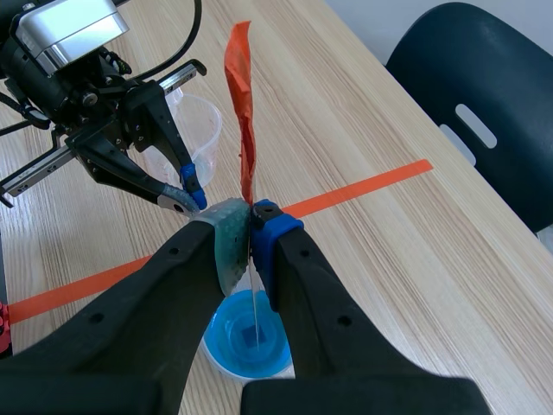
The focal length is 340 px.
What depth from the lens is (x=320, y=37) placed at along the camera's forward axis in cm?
60.8

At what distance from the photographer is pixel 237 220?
111mm

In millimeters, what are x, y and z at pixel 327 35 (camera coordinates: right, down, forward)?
(82, -310, 614)

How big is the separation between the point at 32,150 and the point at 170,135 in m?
0.298

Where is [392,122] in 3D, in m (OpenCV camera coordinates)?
(0.170, -0.128, 0.518)

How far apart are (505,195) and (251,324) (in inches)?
21.22

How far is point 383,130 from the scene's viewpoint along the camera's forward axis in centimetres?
50.7

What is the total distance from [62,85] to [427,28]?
638mm

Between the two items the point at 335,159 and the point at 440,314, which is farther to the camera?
the point at 335,159

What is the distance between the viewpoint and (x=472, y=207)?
1.492 feet

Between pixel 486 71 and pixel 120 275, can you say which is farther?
pixel 486 71

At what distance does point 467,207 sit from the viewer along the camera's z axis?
0.454 meters

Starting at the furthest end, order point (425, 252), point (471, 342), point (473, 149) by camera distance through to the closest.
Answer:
point (473, 149) → point (425, 252) → point (471, 342)

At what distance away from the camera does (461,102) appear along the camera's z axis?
64.1 cm

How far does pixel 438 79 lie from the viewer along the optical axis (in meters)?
0.647

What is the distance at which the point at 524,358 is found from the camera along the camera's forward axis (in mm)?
361

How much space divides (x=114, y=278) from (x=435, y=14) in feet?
2.236

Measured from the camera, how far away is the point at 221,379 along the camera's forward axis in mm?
317

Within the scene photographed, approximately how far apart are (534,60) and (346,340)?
2.228ft

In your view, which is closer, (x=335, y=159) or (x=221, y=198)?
(x=221, y=198)

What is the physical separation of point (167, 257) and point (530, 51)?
69.0 cm

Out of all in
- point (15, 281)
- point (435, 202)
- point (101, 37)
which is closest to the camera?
point (101, 37)

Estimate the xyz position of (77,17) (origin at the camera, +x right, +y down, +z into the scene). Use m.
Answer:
(-0.116, -0.107, 0.189)
